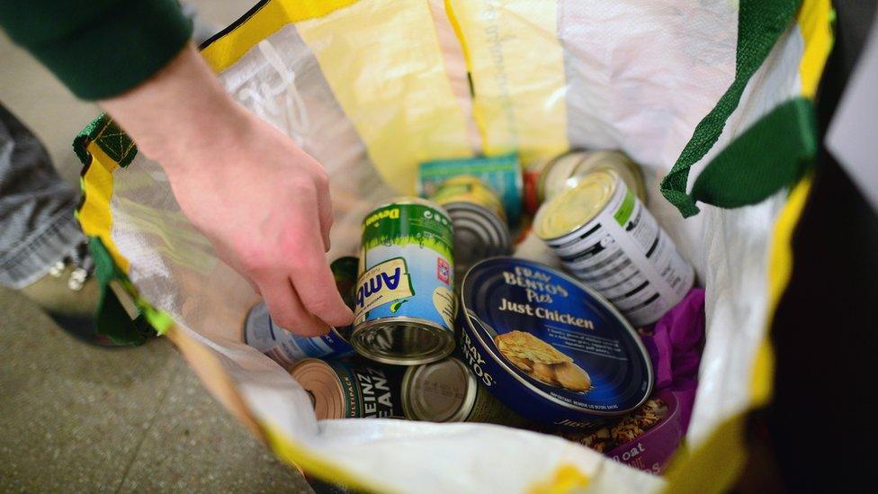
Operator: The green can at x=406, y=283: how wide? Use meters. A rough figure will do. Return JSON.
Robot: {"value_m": 0.07}
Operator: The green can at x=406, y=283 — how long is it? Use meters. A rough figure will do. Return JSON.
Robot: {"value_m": 0.11}
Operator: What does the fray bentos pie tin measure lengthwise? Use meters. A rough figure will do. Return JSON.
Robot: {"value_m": 0.15}
